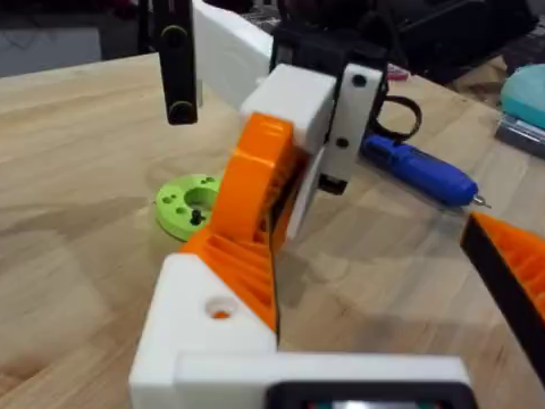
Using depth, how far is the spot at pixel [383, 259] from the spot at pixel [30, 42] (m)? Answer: 1.41 m
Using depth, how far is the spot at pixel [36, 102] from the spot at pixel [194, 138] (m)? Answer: 0.20 m
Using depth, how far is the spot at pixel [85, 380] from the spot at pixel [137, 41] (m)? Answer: 2.97 m
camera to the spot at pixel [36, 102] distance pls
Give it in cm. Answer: 52 cm
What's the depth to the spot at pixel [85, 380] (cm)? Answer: 27 cm
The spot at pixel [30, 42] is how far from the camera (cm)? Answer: 135 cm
